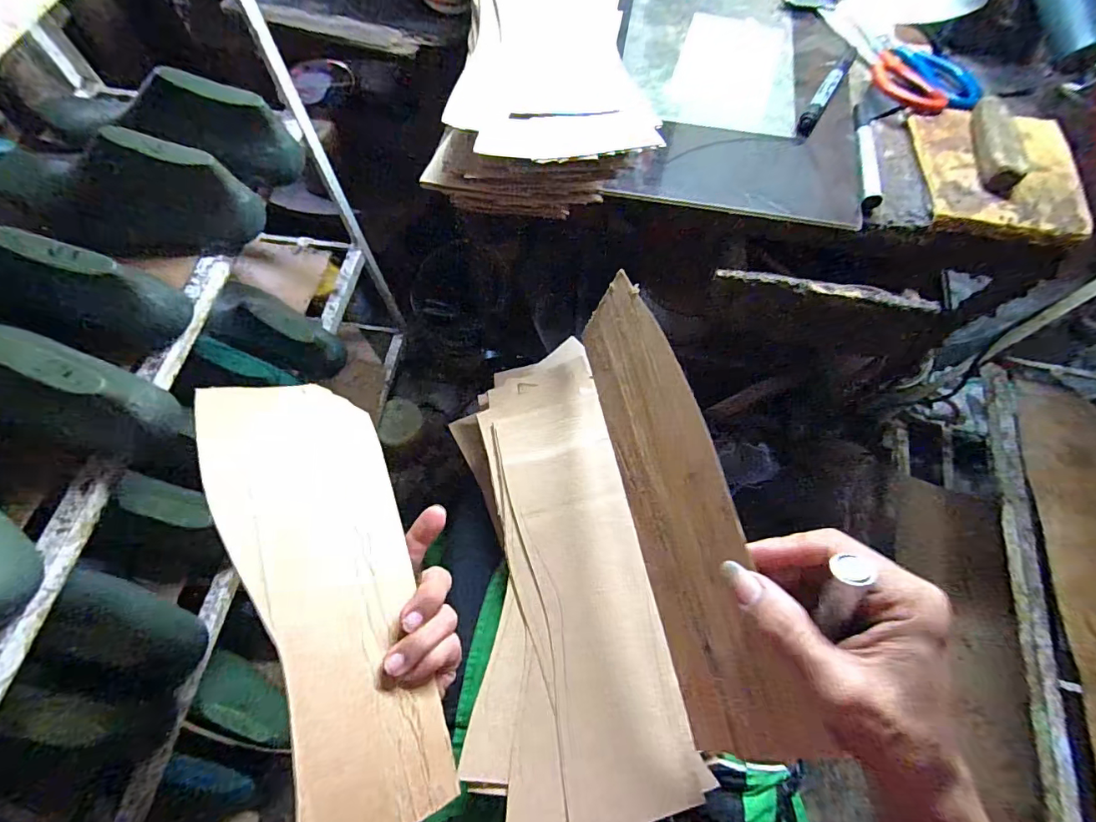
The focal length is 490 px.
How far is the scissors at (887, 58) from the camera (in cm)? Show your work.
Edges: (818, 11), (970, 11)
Physical span across the view ≈ 16.8 cm
Span in the image = 970 − 818 = 152 px
Distance = focal length × physical span / span in the image = 490 × 16.8 / 152 = 54.2 cm
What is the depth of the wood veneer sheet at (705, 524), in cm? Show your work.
Edges: (618, 271), (812, 759)
Physical span across the view ≈ 35.6 cm
Span in the image = √((812 − 618)² + (759 − 271)²) = 525 px
Distance = focal length × physical span / span in the image = 490 × 35.6 / 525 = 33.2 cm
